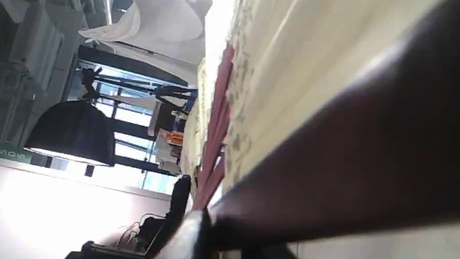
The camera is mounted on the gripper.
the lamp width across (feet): 2.0
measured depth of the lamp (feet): 11.8
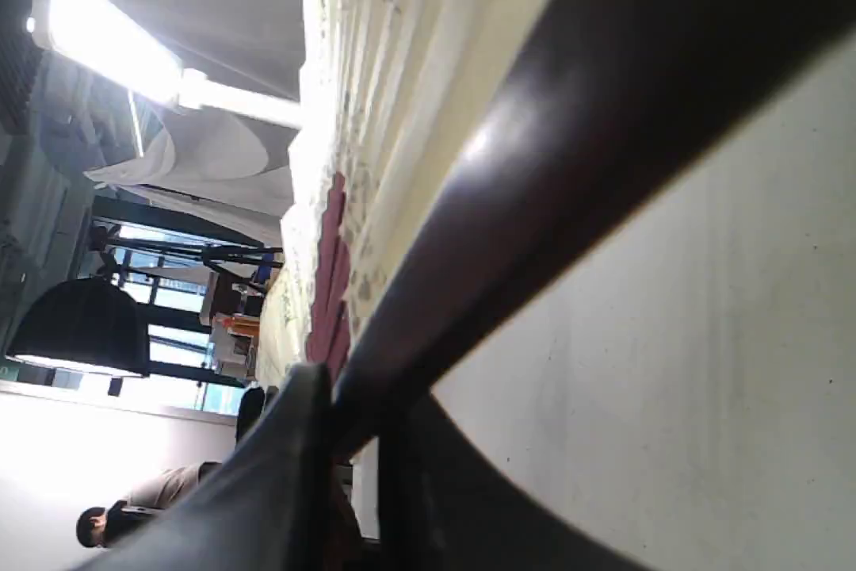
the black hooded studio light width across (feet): 2.0
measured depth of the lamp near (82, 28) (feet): 1.3
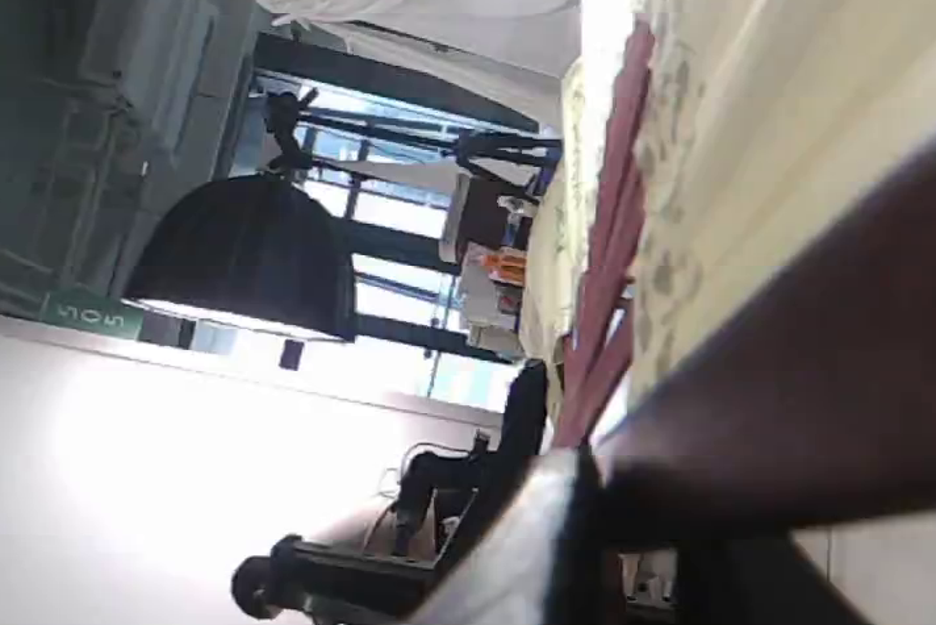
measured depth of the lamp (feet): 11.9
